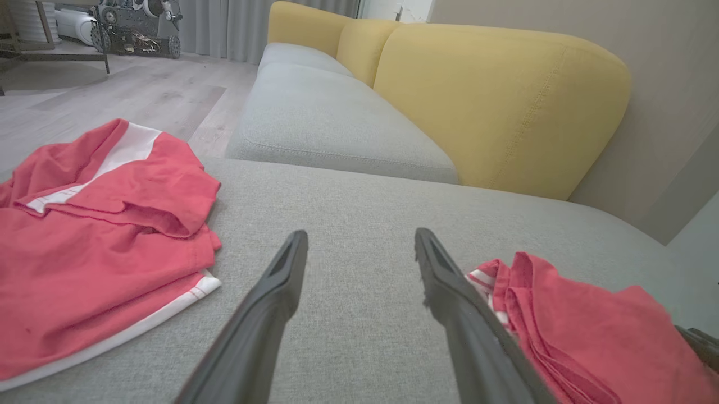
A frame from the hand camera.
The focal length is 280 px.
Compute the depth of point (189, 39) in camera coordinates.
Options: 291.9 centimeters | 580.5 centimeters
291.9 centimeters
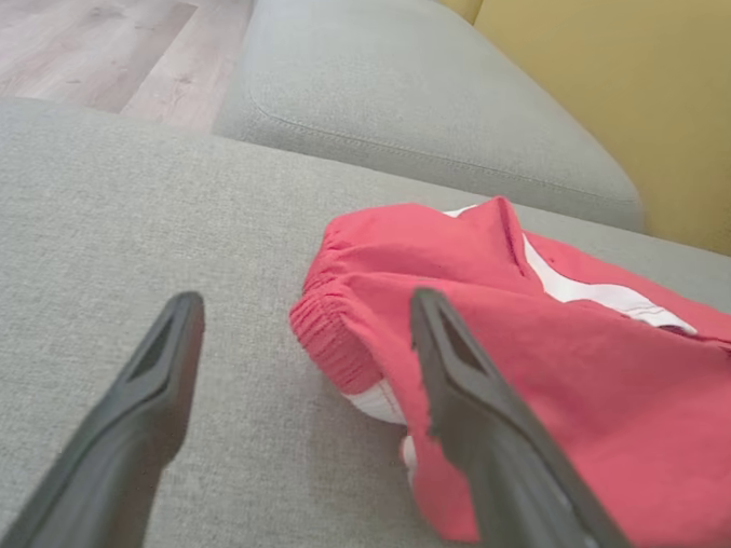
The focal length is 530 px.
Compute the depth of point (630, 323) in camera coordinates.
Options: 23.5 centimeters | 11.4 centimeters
23.5 centimeters
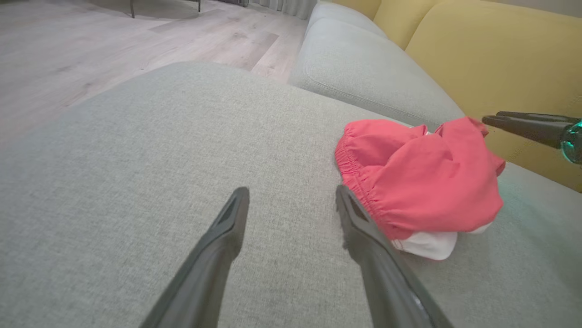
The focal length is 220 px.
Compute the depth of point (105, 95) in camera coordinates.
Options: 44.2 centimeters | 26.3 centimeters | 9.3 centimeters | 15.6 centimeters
26.3 centimeters
